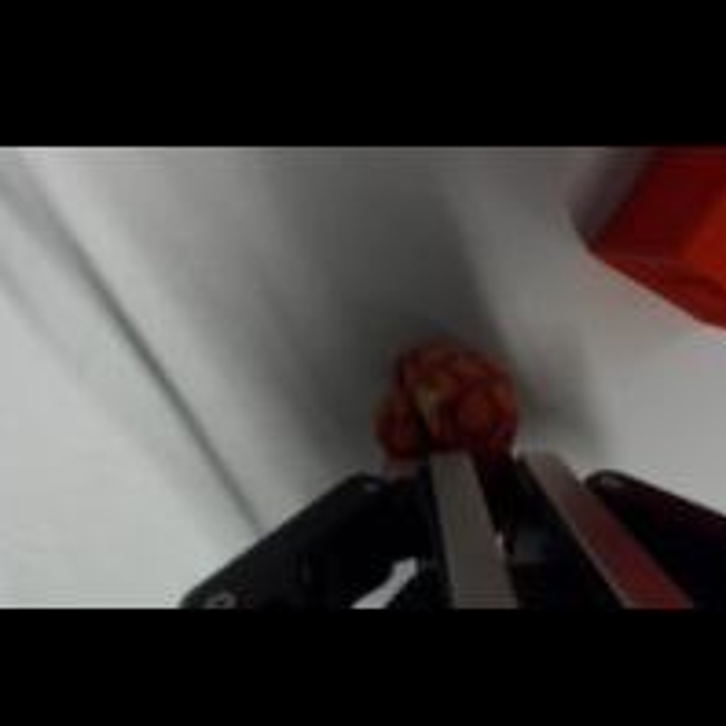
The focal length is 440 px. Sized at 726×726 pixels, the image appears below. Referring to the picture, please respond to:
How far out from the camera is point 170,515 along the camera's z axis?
0.618 ft

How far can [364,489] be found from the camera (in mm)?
106

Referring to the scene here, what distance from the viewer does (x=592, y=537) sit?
0.081 metres

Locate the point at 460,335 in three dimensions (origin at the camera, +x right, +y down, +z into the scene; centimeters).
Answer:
(3.7, -1.0, 16.6)

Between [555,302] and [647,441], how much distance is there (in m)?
0.070

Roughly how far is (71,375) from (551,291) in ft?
0.607

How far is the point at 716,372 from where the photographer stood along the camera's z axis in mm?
166

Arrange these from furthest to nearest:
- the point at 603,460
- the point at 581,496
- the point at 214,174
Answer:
the point at 603,460, the point at 214,174, the point at 581,496

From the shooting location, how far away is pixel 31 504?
7.44 inches

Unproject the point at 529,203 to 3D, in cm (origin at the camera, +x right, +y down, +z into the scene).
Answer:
(5.8, -5.5, 15.4)

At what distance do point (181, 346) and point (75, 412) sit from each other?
5.3cm

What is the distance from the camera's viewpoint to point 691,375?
0.167m

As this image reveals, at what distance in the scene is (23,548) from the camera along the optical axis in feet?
0.638

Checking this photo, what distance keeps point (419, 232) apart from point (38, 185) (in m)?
0.133

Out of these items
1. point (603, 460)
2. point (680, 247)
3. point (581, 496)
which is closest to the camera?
point (581, 496)

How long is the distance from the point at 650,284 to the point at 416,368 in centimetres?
8.7

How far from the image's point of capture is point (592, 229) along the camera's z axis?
15.6cm

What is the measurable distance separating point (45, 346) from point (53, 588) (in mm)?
114

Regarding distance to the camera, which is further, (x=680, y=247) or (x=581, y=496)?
(x=680, y=247)

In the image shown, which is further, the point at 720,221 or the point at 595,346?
the point at 595,346

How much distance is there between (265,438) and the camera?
0.178 metres

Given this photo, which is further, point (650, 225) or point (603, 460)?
point (603, 460)

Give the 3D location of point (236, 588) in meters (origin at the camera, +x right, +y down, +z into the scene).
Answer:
(-0.022, 0.040, 0.078)
